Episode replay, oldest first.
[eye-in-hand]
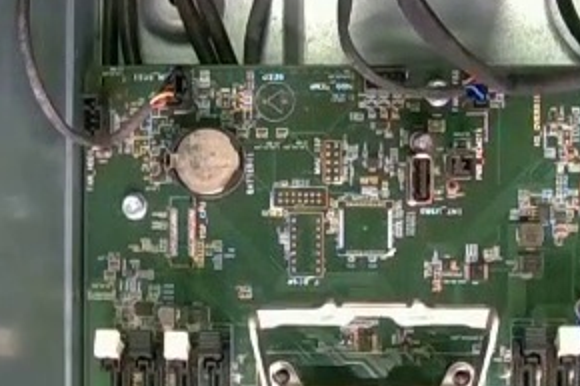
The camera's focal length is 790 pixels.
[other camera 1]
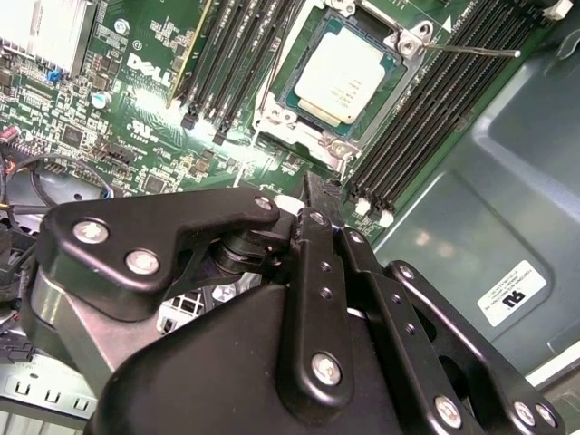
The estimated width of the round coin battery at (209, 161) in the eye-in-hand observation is 23 millimeters.
